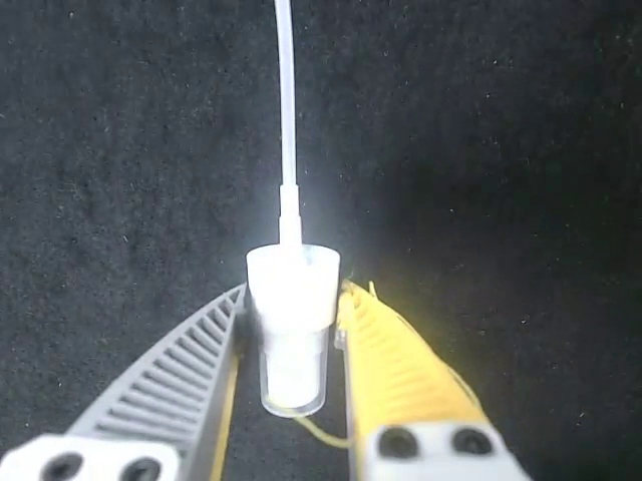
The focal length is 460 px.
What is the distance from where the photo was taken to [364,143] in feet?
0.606

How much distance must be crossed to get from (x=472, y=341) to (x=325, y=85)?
4.88 inches

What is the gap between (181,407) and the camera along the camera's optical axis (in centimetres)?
8.8

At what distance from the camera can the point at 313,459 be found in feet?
0.709

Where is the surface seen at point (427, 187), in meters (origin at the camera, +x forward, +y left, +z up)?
(0.186, -0.048, 0.019)

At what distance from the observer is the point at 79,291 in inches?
8.31

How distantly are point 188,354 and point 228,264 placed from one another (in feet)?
0.329

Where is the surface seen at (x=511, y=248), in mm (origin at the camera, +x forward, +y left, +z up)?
(188, -82, -5)

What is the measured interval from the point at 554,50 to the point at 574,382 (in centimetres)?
13.7

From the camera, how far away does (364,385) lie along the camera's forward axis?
0.096 m

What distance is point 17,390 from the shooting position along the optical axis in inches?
8.89

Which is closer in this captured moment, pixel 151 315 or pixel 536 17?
pixel 536 17

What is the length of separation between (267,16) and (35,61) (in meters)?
0.100

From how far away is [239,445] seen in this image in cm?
21.8

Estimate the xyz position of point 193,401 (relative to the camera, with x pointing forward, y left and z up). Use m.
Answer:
(0.089, 0.023, -0.032)

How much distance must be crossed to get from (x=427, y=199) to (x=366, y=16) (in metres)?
0.075

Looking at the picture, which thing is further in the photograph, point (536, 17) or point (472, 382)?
point (472, 382)

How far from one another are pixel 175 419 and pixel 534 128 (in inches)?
6.43

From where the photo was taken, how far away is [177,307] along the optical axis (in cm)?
20.8

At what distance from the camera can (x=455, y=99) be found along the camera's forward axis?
0.583 ft
